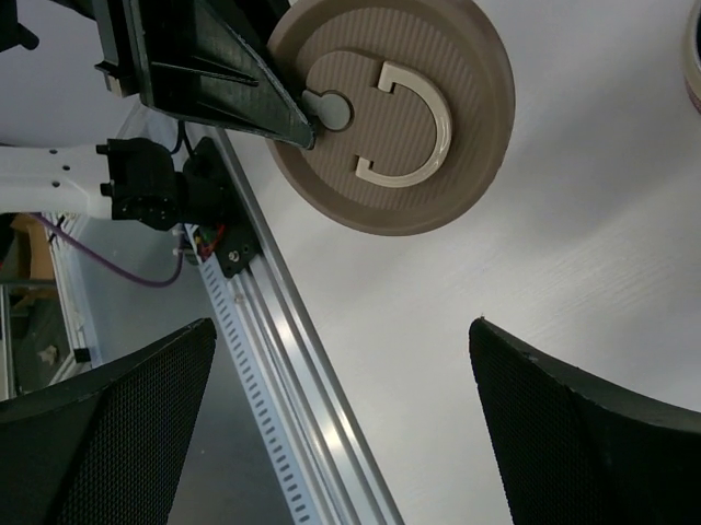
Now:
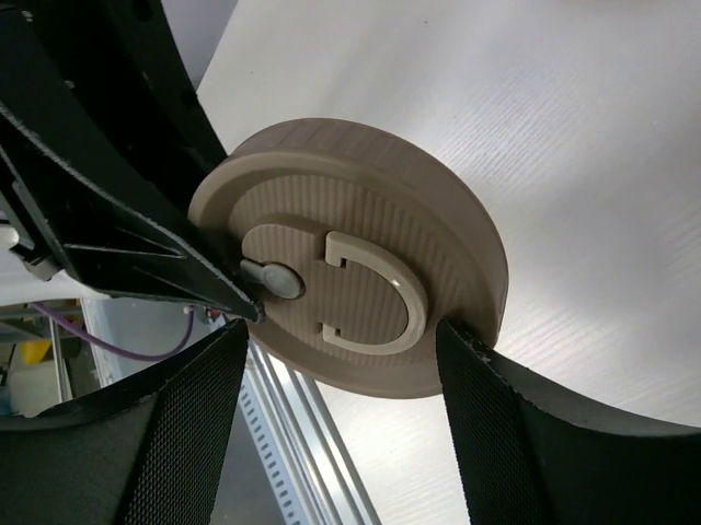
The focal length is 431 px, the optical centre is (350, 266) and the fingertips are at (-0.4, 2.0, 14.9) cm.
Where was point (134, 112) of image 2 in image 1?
out of view
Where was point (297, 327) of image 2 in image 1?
[335, 165]
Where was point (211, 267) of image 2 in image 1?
[281, 88]
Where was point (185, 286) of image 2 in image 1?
[246, 116]
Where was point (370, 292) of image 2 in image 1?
[409, 118]
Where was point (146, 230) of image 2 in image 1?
[228, 52]
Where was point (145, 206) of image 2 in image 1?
[236, 25]
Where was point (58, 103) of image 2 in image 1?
out of view
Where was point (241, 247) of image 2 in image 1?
[306, 78]
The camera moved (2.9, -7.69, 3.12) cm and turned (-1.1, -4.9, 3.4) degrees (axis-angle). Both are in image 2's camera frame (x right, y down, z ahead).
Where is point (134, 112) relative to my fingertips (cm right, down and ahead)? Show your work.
Match in image 1: out of view, so can't triangulate
Estimated depth ≈ 16.4 cm
Right of the camera ≈ -8.3 cm
Down from the camera ≈ -6.0 cm
From the fingertips = (right, down, depth) - fingertips = (-8.3, -6.0, 16.4) - (-0.4, 2.0, 14.9) = (-7.9, -8.0, 1.5) cm
Between the fingers? no
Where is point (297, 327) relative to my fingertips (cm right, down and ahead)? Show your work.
Match in image 1: (335, 165)
Lens distortion: small
Corrected for the turn = (335, 165) rotated by (1.1, 4.9, -3.4) degrees = (366, 156)
Disparity in y = 156 - 327 = -171 px
Pixels from centre = 156 - 266 = -110 px
Depth = (focal length · move down - pixels from centre · move ahead) / disparity = (431 · (-7.69) - (-110) · 3.12) / (-171) = (-3314.39 - (-343.2)) / (-171) = -2971.19 / (-171) = 17.4 cm
Right of the camera = (x - centre x) · depth / focal length = (297 - 350) · 17.4 / 431 = -2.1 cm
Down from the camera = (y - centre y) · depth / focal length = (327 - 266) · 17.4 / 431 = 2.5 cm
From the fingertips = (right, down, depth) - fingertips = (-2.1, 2.5, 17.4) - (-0.4, 2.0, 14.9) = (-1.7, 0.5, 2.5) cm
Between the fingers? no
